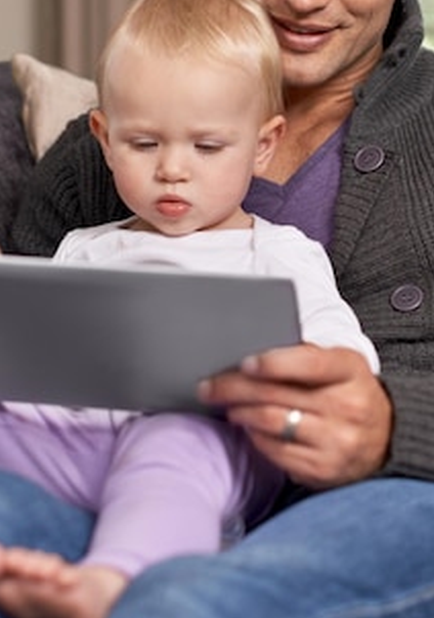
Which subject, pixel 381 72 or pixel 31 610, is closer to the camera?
pixel 31 610

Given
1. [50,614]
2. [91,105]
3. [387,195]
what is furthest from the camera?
[91,105]

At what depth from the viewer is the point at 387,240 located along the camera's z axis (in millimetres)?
1794

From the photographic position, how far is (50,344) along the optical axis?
141 centimetres

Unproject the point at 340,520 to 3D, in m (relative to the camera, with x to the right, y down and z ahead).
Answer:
(0.10, 0.17, 1.39)

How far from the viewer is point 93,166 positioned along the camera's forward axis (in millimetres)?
1935

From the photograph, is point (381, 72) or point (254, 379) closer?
point (254, 379)

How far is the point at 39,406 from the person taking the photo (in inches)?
61.0

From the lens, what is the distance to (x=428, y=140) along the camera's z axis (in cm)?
184

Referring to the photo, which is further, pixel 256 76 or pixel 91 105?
pixel 91 105

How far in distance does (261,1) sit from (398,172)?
0.78ft

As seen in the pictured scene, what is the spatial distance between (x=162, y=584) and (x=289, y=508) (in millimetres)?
272

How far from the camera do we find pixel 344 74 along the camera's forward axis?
6.33 ft

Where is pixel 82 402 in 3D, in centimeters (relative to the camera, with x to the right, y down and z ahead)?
(-11, 8, 147)

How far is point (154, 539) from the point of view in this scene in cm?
133

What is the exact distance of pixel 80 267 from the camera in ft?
4.27

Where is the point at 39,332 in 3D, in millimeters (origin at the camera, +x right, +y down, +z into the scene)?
(-139, 18, 1398)

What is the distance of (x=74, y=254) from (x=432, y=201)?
0.38m

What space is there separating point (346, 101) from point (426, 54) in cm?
10

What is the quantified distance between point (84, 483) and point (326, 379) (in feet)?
0.86

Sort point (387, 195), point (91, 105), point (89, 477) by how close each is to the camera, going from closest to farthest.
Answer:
point (89, 477) < point (387, 195) < point (91, 105)

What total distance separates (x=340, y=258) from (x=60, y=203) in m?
0.34

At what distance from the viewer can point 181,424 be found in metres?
1.46
